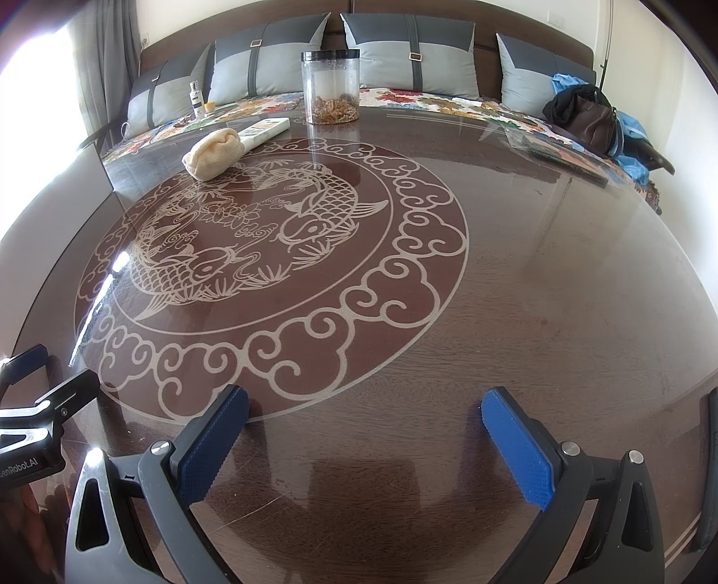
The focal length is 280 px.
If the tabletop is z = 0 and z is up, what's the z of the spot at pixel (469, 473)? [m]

It's 0.000 metres up.

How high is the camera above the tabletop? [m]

It's 0.116 metres up.

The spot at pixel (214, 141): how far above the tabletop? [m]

It's 0.045 metres up.

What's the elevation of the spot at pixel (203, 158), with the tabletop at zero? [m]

Its height is 0.033 metres.

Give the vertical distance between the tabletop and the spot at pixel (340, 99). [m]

Its height is 0.035 metres.

